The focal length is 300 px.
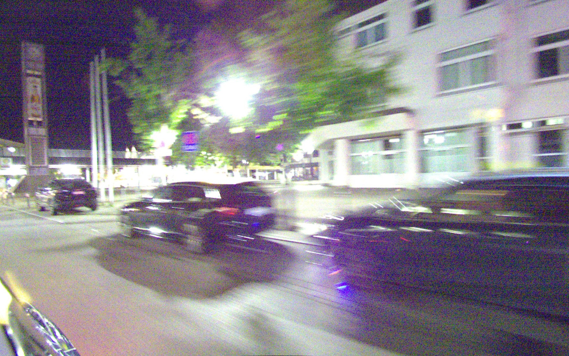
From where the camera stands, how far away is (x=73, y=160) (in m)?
37.8

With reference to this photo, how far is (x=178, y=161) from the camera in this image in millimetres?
29096

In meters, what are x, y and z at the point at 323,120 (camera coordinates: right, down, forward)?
(1.09, -1.38, 7.41)

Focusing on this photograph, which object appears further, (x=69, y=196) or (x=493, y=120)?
(x=493, y=120)

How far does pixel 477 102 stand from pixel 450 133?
2.79 metres

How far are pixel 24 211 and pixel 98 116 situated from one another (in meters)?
5.85

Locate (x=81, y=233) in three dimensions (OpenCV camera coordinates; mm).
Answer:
(-5581, 1538, 8330)

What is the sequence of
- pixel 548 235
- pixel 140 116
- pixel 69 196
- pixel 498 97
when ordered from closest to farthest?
pixel 548 235
pixel 140 116
pixel 69 196
pixel 498 97

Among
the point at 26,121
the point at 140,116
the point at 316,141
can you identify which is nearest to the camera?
the point at 140,116

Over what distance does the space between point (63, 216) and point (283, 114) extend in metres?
10.7

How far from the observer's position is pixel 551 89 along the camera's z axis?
13809 mm

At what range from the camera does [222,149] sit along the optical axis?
27343 mm

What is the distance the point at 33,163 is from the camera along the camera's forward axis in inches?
1156

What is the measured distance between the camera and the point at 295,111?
6.91 metres

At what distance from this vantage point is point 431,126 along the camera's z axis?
1663 cm

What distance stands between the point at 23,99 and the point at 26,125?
3.10 metres

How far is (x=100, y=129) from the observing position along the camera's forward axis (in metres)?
16.4

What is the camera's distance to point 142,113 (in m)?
11.6

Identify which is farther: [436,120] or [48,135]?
[48,135]

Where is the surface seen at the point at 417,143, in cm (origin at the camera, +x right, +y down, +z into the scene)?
(802, -193, 1728)

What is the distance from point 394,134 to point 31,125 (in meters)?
33.9

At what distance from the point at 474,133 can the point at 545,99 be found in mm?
3125

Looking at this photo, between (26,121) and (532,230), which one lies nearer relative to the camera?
(532,230)
